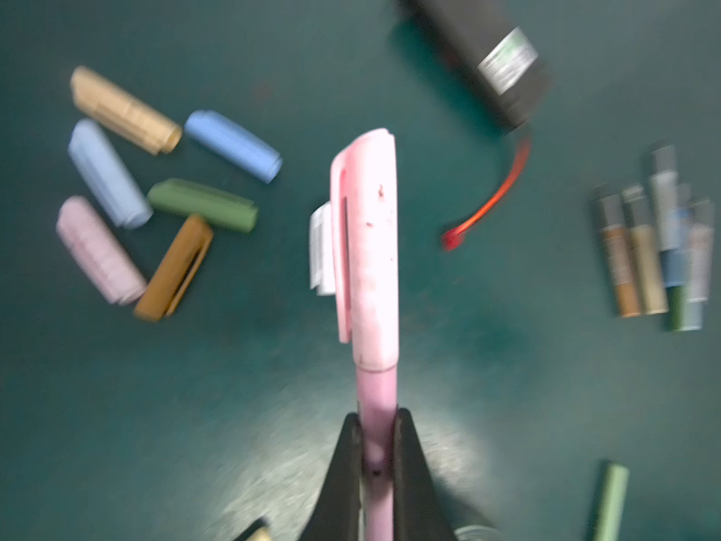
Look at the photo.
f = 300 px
What's the range from the camera to the loose pen caps at (103, 172)?
a. 7 inches
b. 3 inches
c. 14 inches
a. 7 inches
What's the range from the camera to the point at (486, 122)?
a. 11 inches
b. 46 inches
c. 22 inches
d. 96 inches
a. 11 inches
Measure how far the loose pen caps at (103, 172) and the point at (332, 146) are from each other.
a. 5 inches
b. 1 inch
c. 10 inches
d. 3 inches
a. 5 inches
Please compare the point at (332, 146) and the point at (186, 126) and say which is nearer to the camera.
a. the point at (186, 126)
b. the point at (332, 146)
a. the point at (186, 126)
